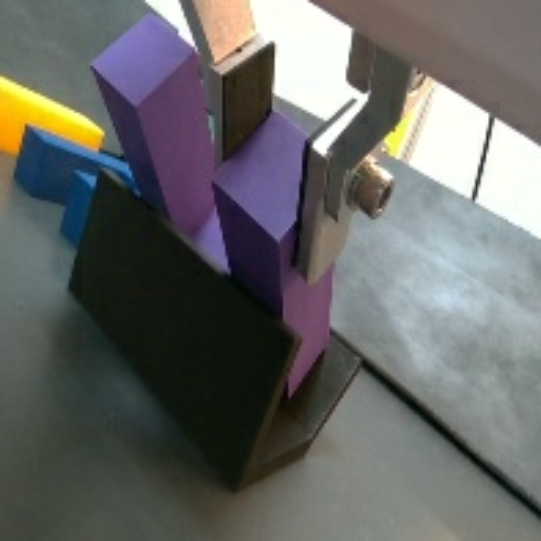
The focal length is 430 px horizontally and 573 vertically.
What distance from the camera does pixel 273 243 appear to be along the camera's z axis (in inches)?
5.07

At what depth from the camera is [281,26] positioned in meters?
0.67

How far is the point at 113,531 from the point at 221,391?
0.06 metres

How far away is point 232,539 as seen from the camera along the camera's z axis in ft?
0.44

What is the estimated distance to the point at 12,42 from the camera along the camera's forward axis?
43.1 centimetres

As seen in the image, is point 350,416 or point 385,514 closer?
point 385,514

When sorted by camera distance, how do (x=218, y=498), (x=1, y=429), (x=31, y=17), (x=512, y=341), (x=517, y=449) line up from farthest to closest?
1. (x=31, y=17)
2. (x=512, y=341)
3. (x=517, y=449)
4. (x=218, y=498)
5. (x=1, y=429)

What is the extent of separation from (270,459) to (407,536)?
0.07 meters

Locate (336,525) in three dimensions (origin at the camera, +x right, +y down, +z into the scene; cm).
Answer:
(2.6, 7.6, 16.8)

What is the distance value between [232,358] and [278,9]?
0.61 metres

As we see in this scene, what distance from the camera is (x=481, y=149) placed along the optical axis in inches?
21.57

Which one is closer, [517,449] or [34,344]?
[34,344]

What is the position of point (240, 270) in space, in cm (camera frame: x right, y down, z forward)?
(-1.1, 0.0, 15.6)

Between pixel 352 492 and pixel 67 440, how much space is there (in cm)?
12.7

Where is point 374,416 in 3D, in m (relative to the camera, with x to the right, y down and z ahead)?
(0.071, 0.074, 0.291)

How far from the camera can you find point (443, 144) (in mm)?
569

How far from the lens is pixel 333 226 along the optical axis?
0.13 m

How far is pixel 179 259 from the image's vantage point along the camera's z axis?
172 mm

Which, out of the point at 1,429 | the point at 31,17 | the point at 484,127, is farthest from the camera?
the point at 484,127

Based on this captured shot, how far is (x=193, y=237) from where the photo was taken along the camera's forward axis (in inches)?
8.24

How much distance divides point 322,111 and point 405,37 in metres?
0.59

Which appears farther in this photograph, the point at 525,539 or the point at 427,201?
the point at 427,201

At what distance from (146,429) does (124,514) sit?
0.121 ft
